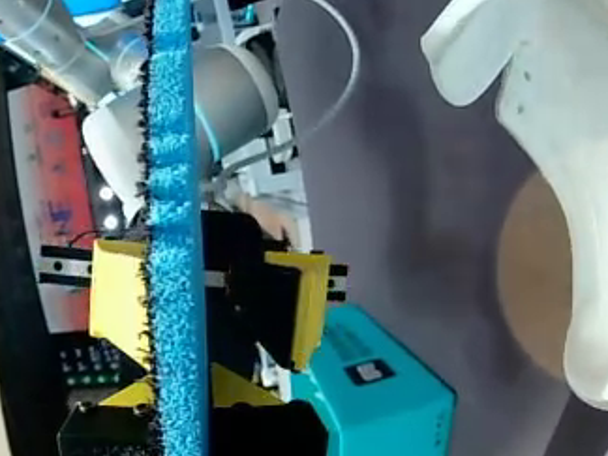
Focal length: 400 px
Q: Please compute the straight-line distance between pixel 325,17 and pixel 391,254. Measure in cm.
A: ~38.6 centimetres
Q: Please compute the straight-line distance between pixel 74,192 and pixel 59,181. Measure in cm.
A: ~32.3 centimetres
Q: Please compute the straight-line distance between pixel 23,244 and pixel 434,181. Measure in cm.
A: ~686.7 centimetres
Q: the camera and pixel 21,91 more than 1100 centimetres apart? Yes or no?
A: No
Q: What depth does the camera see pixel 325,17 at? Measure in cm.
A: ~59.2 centimetres
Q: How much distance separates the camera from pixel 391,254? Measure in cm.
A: ~55.5 centimetres
